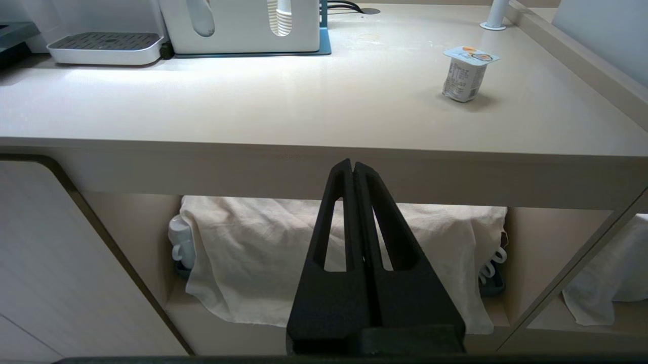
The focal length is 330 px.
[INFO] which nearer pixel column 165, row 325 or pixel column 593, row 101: pixel column 593, row 101
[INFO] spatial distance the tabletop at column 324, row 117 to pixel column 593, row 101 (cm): 41
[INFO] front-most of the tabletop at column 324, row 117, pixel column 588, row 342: tabletop at column 324, row 117
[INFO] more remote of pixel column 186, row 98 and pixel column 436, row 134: pixel column 186, row 98
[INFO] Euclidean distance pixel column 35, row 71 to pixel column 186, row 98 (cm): 31
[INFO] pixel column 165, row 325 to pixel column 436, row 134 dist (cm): 76
